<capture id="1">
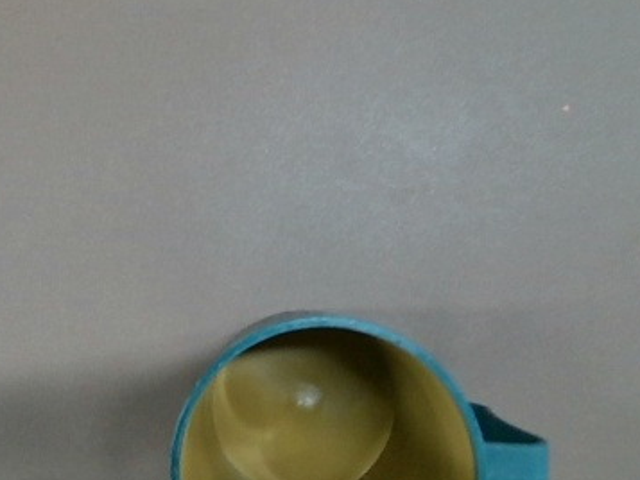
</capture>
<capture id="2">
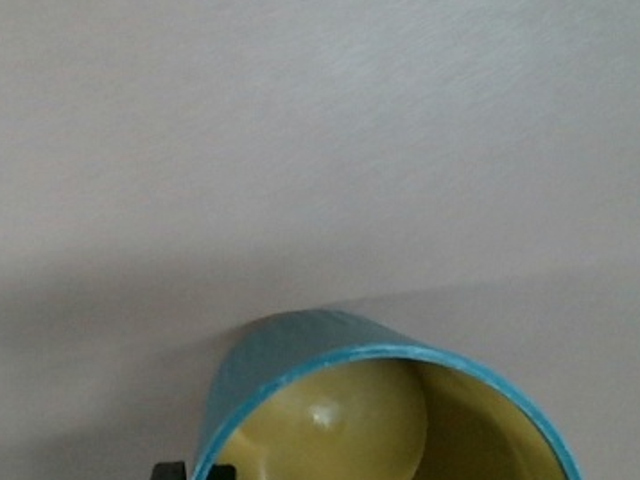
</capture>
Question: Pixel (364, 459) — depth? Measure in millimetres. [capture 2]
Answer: 215 millimetres

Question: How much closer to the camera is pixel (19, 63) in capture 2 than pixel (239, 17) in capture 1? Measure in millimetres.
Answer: 58 millimetres

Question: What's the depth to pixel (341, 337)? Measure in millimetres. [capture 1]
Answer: 269 millimetres

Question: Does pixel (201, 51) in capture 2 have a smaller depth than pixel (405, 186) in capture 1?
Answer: Yes

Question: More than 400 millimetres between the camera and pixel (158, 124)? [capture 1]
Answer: No

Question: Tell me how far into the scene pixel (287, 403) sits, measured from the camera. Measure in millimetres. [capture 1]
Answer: 269 millimetres

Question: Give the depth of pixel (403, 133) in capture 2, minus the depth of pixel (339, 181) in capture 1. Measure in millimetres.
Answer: -44 millimetres

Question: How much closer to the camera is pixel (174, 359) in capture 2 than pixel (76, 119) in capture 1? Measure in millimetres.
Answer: 35 millimetres

